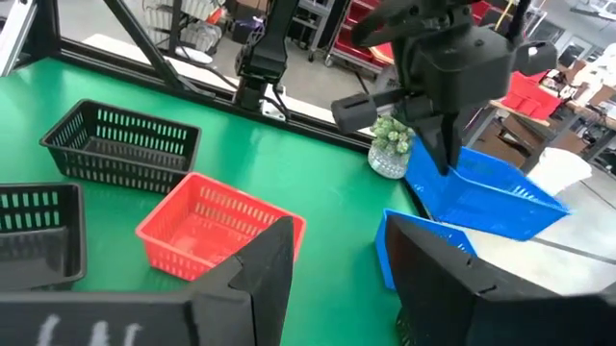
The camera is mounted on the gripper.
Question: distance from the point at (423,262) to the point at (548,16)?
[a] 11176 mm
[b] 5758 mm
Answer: b

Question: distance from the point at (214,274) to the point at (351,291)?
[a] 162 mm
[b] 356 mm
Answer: b

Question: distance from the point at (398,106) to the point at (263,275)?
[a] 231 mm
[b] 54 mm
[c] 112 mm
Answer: a

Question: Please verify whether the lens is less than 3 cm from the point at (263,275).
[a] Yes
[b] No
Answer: b

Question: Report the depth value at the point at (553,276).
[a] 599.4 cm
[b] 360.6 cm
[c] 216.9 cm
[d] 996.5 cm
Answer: c

